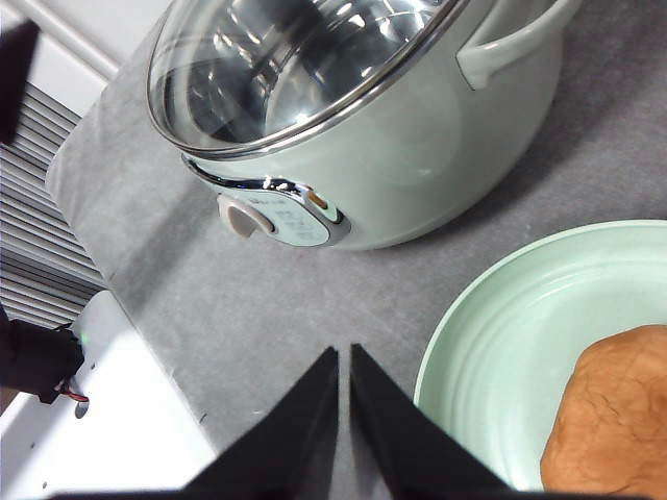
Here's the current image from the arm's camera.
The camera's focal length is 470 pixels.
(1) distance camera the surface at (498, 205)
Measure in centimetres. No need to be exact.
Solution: 30 centimetres
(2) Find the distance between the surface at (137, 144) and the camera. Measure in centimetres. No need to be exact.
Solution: 59 centimetres
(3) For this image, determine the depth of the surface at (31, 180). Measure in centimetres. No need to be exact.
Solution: 123 centimetres
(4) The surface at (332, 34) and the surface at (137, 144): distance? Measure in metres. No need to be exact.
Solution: 0.33 metres
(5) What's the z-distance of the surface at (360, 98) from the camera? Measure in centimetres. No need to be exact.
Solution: 21 centimetres
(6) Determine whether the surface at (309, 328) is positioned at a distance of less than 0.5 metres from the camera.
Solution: Yes
